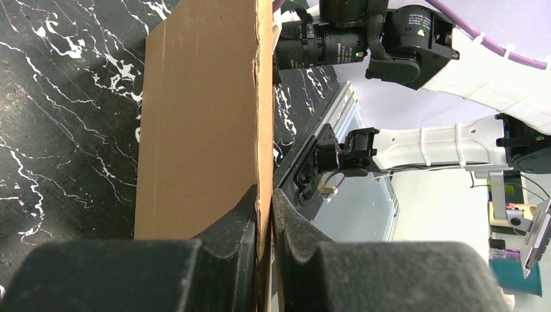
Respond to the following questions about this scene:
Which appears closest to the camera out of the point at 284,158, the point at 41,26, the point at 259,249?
the point at 259,249

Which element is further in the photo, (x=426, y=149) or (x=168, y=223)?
(x=426, y=149)

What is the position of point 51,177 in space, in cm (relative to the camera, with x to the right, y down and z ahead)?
(-21.4, 1.8, 27.0)

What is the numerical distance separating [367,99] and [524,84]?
0.515 metres

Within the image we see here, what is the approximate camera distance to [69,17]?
0.954 feet

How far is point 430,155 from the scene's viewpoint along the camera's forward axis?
0.478 meters

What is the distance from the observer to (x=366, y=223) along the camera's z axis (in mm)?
851

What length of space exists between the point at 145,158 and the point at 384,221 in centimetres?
86.8

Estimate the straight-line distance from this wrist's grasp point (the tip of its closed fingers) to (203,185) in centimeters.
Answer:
7.4

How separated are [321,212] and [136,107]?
462 millimetres

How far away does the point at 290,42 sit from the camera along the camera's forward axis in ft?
1.071

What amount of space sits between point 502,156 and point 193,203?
0.449 meters

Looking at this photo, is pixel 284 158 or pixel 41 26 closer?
pixel 41 26

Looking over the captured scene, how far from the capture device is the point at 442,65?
0.999ft

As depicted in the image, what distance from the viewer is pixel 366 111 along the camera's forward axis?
2.775 ft

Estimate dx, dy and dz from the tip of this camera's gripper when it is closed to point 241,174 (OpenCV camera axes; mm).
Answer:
(-15, -8, 20)

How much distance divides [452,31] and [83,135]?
1.360ft

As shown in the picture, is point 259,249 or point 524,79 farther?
point 524,79

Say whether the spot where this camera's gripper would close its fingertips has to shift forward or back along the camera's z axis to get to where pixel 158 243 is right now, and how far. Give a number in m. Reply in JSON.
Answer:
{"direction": "back", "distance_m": 0.116}

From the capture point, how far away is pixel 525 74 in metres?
0.310

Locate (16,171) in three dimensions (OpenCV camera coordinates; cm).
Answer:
(-23.0, 1.1, 25.1)

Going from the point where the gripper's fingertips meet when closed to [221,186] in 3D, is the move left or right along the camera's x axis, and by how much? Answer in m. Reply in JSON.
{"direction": "left", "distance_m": 0.030}

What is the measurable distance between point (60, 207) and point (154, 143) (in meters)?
0.109

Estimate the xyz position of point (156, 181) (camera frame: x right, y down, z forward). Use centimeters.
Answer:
(-11.6, 2.3, 28.5)

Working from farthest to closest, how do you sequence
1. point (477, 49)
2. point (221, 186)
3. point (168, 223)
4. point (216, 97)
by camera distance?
point (477, 49) > point (168, 223) > point (216, 97) > point (221, 186)

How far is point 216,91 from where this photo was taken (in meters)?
0.209

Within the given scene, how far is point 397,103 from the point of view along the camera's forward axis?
0.783 metres
